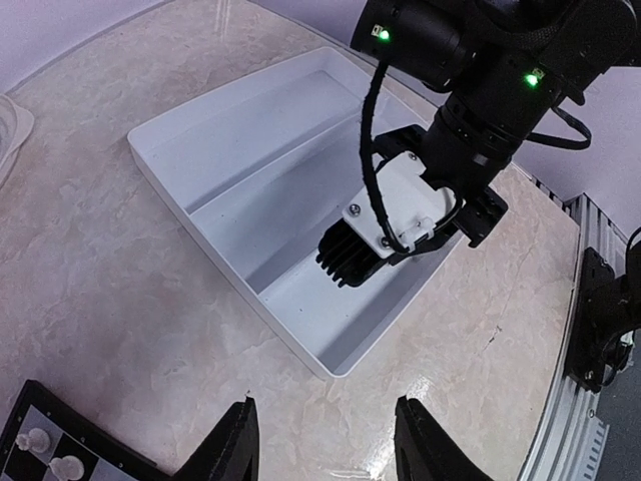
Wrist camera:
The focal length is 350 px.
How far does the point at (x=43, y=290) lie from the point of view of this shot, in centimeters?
Close to 22.4 cm.
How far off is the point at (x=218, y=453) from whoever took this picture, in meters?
0.066 m from the camera.
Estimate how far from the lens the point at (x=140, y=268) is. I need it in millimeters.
257 mm, roughly.
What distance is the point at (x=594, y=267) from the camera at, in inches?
It's about 15.1 in away.
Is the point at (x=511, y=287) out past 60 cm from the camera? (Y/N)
N
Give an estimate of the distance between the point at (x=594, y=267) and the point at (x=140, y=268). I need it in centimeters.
My estimate is 53.3 cm.
